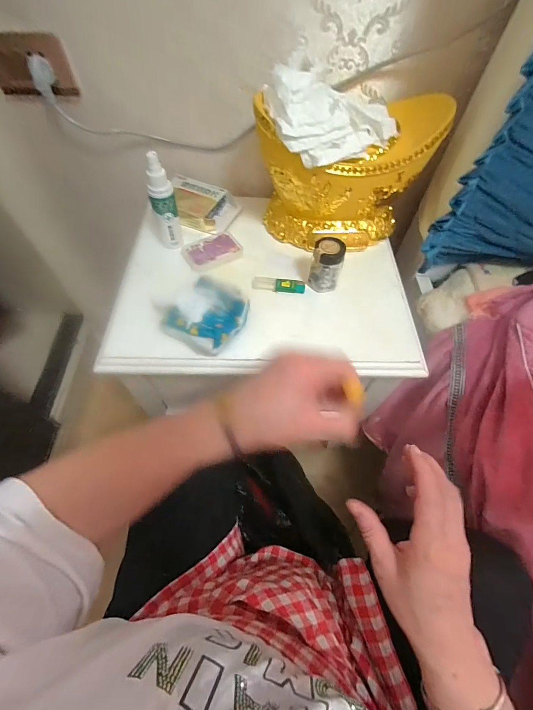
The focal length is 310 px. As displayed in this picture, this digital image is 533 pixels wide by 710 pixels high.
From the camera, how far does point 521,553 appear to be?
14.67 inches

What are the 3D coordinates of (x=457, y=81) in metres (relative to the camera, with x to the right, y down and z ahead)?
(0.302, -0.434, 0.499)

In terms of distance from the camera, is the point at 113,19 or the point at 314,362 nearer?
the point at 314,362

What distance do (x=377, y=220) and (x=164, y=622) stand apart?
1.990 ft

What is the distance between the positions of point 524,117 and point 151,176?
48.8 centimetres

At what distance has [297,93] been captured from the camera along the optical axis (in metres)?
0.43

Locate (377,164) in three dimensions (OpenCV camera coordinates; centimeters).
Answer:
(15.8, -27.2, 45.0)

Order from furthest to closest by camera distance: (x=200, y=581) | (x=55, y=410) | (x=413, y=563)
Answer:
(x=55, y=410) > (x=200, y=581) > (x=413, y=563)

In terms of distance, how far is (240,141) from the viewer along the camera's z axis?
0.58 metres

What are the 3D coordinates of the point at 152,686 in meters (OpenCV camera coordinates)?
(-0.068, 0.200, 0.189)

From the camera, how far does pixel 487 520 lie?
1.351ft

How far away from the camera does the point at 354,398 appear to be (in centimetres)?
27.4

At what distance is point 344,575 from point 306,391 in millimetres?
310

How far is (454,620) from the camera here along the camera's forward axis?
0.763 feet

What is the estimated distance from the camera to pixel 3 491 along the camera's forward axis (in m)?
0.25

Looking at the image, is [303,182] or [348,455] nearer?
[303,182]

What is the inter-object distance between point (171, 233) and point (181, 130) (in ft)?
0.72

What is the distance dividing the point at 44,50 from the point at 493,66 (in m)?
0.64

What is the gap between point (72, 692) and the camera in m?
0.17

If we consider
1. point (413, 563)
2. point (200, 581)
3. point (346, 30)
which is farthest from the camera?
point (346, 30)

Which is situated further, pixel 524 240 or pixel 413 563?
pixel 524 240

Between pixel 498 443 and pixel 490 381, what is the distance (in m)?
0.09

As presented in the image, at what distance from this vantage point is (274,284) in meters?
0.51
